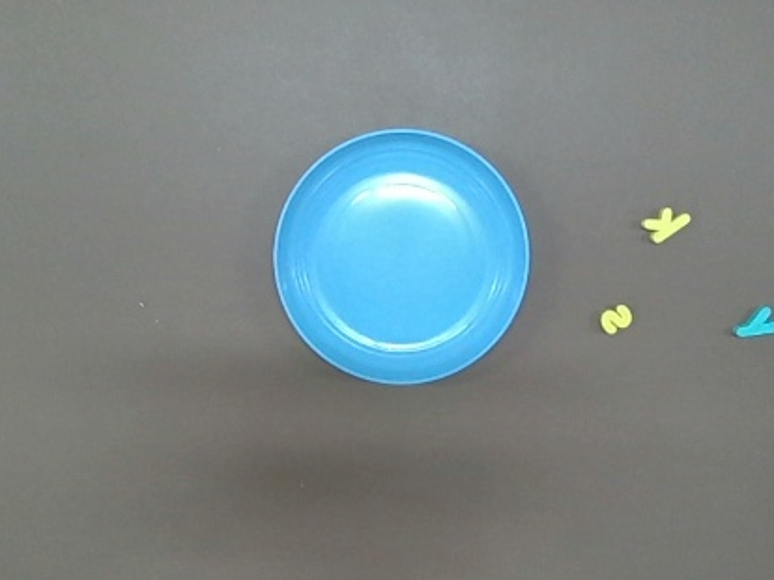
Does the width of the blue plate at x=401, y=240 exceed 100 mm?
Yes.
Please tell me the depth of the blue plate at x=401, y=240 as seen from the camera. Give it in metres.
0.575 m.
